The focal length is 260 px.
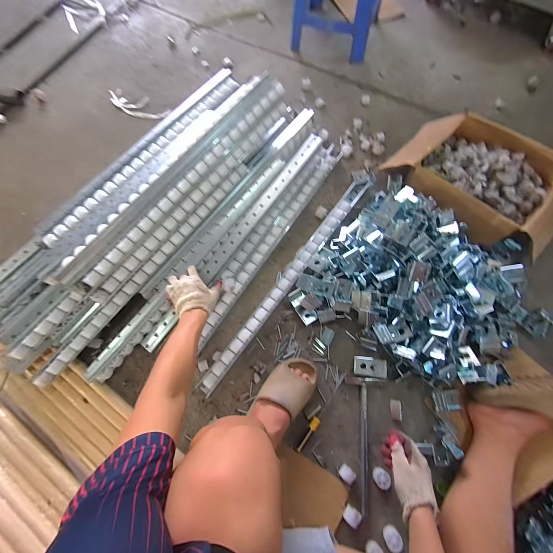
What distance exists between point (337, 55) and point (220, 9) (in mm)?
648

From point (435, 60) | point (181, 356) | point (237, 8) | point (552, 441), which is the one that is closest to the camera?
point (181, 356)

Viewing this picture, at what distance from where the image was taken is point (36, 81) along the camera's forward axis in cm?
108.4

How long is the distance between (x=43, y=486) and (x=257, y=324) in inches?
24.95

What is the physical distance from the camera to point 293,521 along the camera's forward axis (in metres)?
0.559

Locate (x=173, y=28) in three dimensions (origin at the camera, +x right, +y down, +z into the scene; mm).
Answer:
(-481, -1159, 1213)

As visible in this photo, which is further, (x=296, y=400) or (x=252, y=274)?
(x=252, y=274)

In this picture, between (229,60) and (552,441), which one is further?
(229,60)

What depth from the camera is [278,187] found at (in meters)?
0.784

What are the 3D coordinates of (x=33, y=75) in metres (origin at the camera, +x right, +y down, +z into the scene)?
(-1.024, -0.848, 1.092)

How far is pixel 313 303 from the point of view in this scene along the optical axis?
71.4 cm

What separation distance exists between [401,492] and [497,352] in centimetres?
44.2

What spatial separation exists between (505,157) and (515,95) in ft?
1.791

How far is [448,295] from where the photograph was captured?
25.12 inches

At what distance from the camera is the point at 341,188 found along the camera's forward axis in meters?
0.882

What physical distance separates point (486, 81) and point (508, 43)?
39.1 centimetres

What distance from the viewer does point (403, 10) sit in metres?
1.244

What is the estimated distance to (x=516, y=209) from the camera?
29.34 inches

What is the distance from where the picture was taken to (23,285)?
66.9 cm

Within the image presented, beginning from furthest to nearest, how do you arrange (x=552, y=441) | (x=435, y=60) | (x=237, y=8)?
(x=237, y=8)
(x=435, y=60)
(x=552, y=441)

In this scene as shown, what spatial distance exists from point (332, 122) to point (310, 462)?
113.7 centimetres

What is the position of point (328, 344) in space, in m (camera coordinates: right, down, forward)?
(0.145, 0.190, 0.709)
